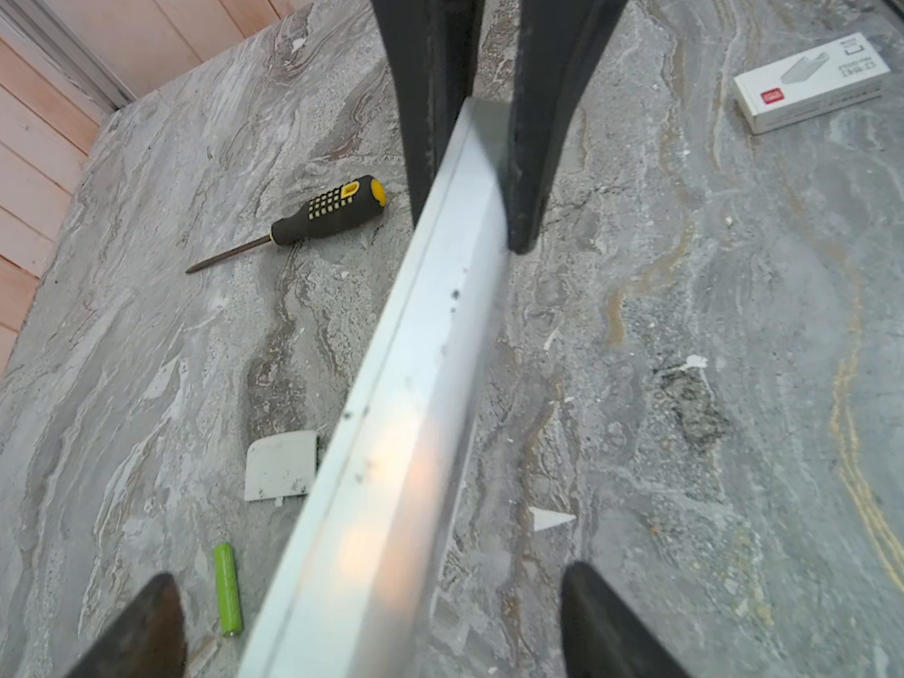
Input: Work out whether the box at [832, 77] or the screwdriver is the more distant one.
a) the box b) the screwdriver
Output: b
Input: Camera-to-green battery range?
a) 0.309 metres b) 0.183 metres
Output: a
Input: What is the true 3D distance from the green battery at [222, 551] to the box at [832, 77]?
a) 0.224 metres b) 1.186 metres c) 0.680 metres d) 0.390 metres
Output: d
